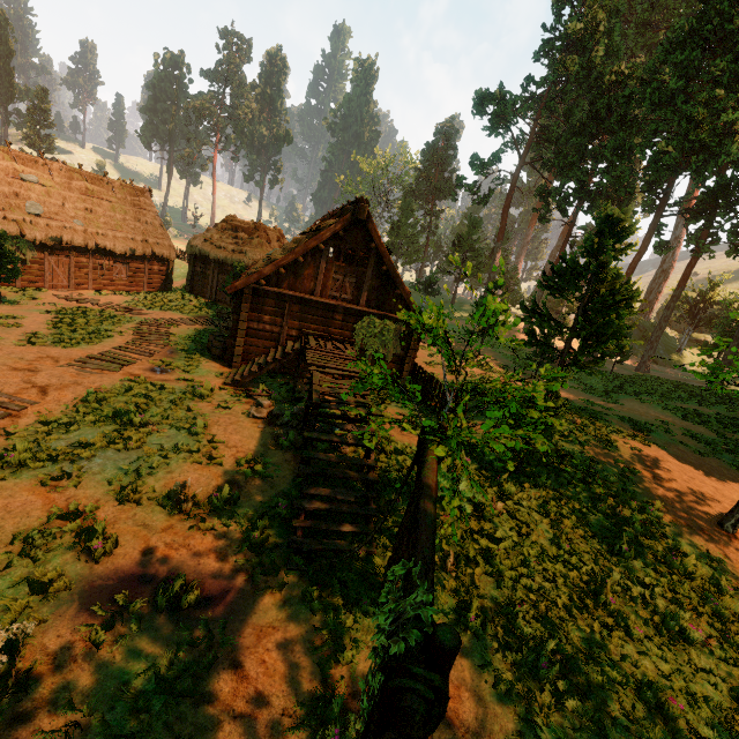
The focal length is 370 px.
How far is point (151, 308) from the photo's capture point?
23.6m

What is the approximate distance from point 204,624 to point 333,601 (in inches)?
79.9

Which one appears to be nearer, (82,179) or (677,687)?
(677,687)

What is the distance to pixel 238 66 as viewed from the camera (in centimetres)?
6625

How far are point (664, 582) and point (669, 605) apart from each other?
62cm

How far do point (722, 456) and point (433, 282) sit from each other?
103 ft

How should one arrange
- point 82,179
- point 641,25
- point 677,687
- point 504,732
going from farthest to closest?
point 641,25
point 82,179
point 677,687
point 504,732

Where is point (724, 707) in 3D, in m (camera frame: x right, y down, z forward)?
(5.93, 5.64, 6.17)

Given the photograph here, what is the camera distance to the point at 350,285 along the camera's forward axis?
16547 millimetres

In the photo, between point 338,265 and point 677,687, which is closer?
point 677,687

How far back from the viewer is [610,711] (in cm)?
551

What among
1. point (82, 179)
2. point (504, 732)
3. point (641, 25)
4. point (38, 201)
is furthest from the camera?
point (641, 25)

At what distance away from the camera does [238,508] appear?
25.9 ft

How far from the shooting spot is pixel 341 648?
565cm

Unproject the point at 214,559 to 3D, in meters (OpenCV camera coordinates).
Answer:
(-2.83, 3.46, 6.74)

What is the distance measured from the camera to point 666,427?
1922cm

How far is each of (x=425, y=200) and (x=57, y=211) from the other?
157 ft

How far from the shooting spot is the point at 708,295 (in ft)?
125

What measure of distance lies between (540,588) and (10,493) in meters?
10.3

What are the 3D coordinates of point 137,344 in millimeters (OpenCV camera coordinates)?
(-10001, -1072, 15961)

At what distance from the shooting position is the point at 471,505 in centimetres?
930

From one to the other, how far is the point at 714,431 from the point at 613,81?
1175 inches

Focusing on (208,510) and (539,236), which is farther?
(539,236)
